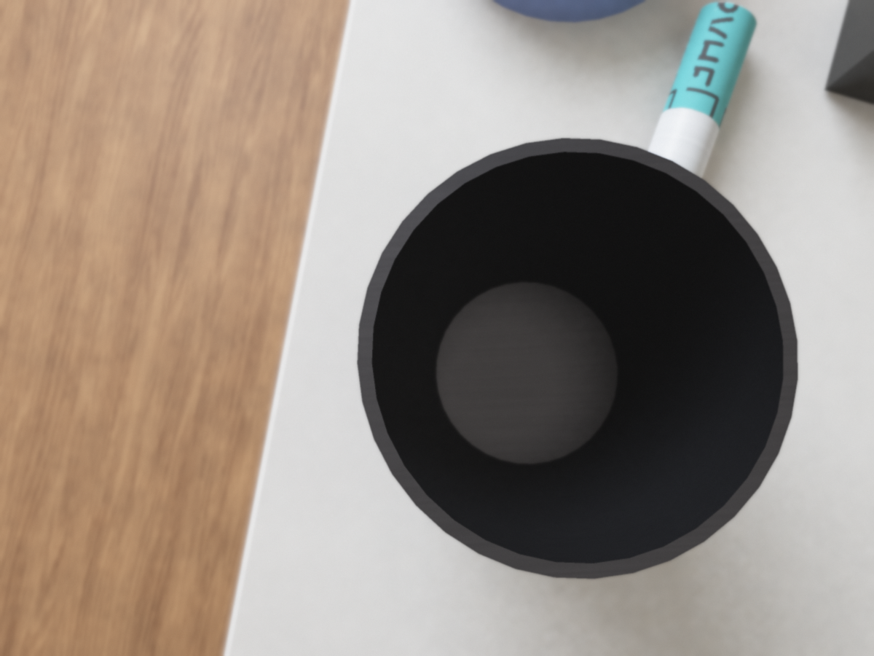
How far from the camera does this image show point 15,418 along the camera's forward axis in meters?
1.14

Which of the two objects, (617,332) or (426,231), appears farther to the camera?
(617,332)

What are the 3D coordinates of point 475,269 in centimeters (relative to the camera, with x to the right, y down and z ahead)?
(1.1, -1.6, 22.0)

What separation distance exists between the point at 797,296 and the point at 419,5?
0.511 feet

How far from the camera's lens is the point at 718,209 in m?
0.16

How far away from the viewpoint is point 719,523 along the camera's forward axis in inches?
6.11

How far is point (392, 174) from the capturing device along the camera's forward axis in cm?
25.5

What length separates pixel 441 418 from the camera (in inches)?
9.05

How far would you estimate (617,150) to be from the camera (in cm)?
16.3

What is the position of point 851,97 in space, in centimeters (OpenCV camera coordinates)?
(13.6, -7.5, 25.7)

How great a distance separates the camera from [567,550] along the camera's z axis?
0.530 ft

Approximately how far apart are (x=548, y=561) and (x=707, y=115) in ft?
0.50

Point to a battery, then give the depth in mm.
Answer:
[703,85], 240 mm

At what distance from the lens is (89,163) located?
117.5 cm

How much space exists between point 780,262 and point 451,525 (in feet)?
0.52

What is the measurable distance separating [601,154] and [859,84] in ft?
0.45

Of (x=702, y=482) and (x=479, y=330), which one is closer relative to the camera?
(x=702, y=482)

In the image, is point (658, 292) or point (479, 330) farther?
point (479, 330)
